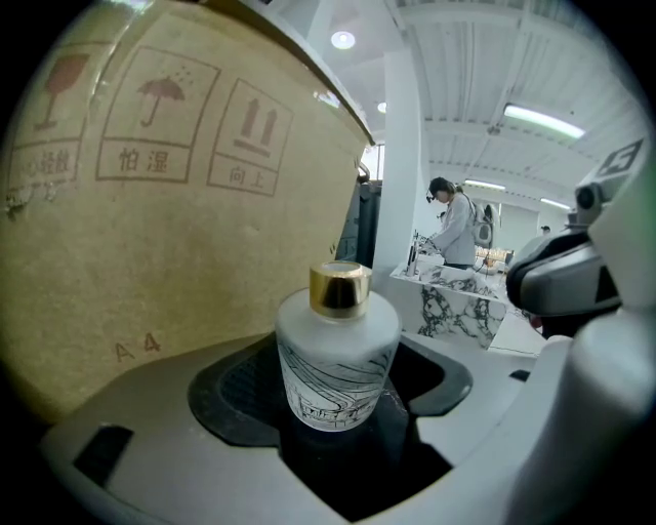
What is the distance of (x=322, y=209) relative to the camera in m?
0.165

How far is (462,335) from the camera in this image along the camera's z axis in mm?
437

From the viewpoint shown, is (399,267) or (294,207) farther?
(399,267)

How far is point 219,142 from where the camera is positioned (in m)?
0.062

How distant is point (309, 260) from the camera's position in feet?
0.588

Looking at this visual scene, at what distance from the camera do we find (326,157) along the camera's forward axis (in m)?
0.136

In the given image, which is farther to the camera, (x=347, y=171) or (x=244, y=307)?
(x=347, y=171)

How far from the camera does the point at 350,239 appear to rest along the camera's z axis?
0.917 metres

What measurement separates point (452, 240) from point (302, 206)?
1461mm

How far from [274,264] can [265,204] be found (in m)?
0.053

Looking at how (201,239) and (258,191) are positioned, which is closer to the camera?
(201,239)

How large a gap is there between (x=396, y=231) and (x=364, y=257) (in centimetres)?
38.9

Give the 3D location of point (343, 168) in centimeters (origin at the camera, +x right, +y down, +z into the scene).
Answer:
(1.5, -10.9, 16.8)

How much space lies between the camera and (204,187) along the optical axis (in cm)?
6.7

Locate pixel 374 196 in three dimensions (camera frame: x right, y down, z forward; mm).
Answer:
(379, -554, 1262)

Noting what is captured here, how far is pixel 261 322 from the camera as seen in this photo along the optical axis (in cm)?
14.5

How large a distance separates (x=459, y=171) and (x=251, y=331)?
522.7 cm

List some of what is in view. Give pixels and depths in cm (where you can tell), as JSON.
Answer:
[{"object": "big brown cardboard box", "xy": [155, 205]}, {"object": "gold cap", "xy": [340, 291], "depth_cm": 7.4}]
